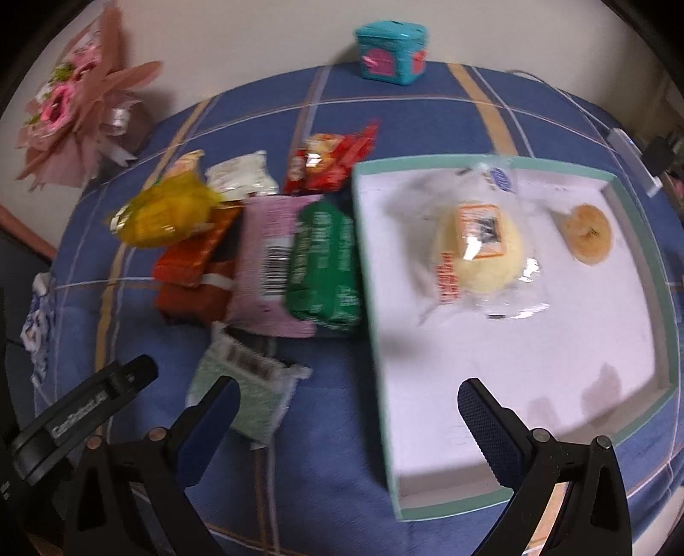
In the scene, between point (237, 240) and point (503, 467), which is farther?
point (237, 240)

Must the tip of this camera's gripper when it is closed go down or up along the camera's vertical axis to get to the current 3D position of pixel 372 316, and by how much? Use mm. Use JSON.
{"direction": "up", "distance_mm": 28}

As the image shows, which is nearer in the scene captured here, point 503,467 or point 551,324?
point 503,467

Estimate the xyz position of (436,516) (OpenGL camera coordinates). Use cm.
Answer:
(5.3, -12.6, -10.9)

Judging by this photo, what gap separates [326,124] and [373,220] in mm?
141

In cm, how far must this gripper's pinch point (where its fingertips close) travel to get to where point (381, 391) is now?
2.1

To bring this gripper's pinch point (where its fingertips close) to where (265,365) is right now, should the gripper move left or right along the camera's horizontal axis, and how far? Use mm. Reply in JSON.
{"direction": "left", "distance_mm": 46}

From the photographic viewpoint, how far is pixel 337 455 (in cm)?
14.5

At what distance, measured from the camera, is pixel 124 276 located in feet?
0.725

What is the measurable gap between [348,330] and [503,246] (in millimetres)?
105

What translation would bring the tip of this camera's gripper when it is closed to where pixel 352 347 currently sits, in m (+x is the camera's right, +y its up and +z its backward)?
(0.003, 0.007, -0.035)

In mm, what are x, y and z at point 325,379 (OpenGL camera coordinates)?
(-14, -49, -161)

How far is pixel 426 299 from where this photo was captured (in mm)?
165

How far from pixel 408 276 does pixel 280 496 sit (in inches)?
6.93

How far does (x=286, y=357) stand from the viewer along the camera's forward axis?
169 millimetres

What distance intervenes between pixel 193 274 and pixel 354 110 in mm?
235

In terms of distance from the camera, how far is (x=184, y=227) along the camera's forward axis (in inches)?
6.08

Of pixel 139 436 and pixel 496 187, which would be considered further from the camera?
pixel 139 436

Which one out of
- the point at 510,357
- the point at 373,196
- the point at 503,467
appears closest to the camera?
the point at 503,467

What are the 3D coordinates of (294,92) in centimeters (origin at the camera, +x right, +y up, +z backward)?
(-7.1, 28.6, -27.0)

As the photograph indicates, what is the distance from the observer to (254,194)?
198 millimetres

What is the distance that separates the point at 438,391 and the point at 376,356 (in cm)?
5.0

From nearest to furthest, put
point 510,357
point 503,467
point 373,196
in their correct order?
point 503,467 < point 510,357 < point 373,196

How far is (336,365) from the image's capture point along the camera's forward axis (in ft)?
0.534

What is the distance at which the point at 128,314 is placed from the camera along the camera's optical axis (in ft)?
0.669

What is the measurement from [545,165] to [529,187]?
2.8 cm

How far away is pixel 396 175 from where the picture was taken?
18.1 cm
